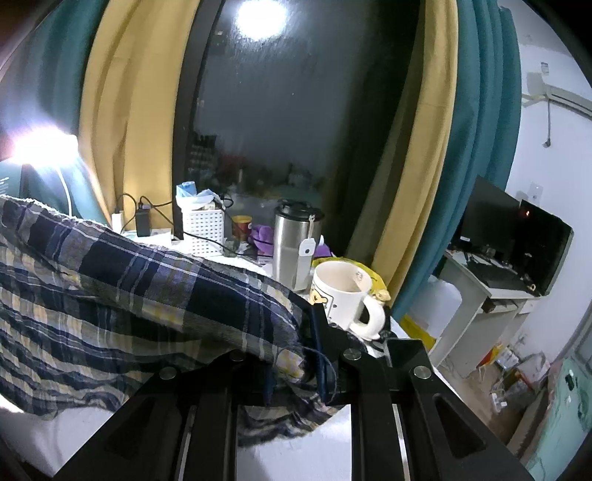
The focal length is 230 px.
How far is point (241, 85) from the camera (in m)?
0.45
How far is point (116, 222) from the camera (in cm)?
47.1
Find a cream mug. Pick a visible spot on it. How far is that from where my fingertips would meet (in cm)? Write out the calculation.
Where the fingertips would meet: pixel (295, 317), depth: about 12.9 cm
Cream mug: pixel (344, 298), depth: about 32.7 cm
Ahead = object depth - fingertip depth = 32.7 - 12.9 = 19.8 cm
Right of the fingertips: about 7.4 cm
Down from the fingertips: about 2.8 cm
Straight-line distance = sqrt(ahead^2 + right^2 + down^2) = sqrt(19.8^2 + 7.4^2 + 2.8^2) = 21.3 cm
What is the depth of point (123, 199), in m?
0.47
